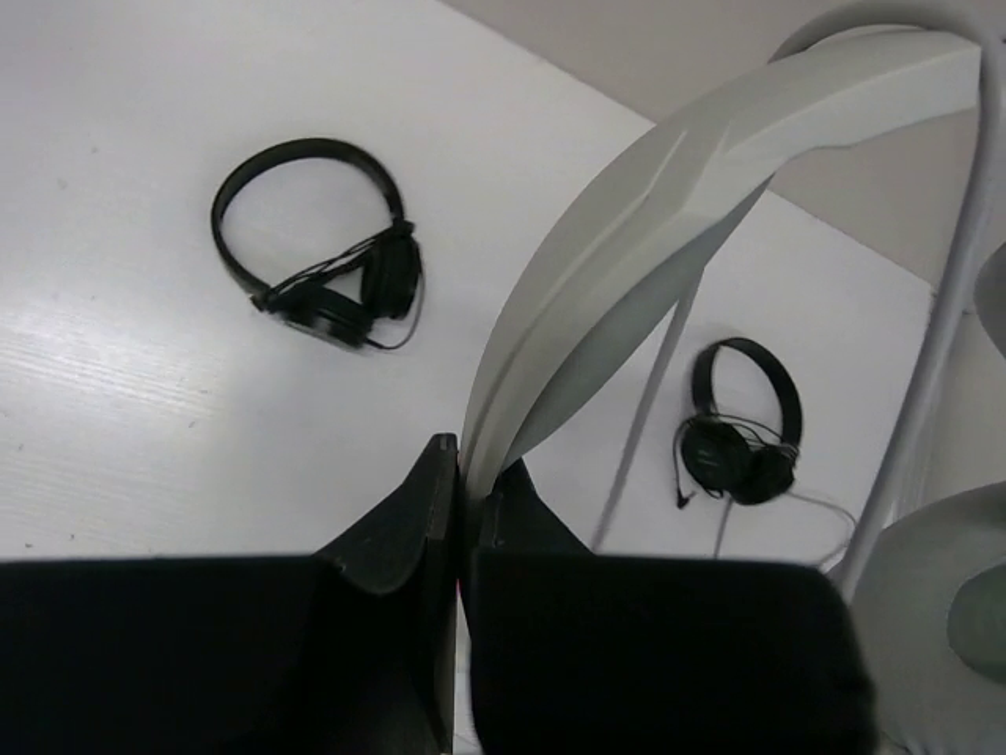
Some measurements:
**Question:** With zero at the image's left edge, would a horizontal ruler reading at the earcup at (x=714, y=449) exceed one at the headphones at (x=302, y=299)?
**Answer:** yes

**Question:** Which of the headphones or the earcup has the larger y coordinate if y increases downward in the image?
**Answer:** the earcup

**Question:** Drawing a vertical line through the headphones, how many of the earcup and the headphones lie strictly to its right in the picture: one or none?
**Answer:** one

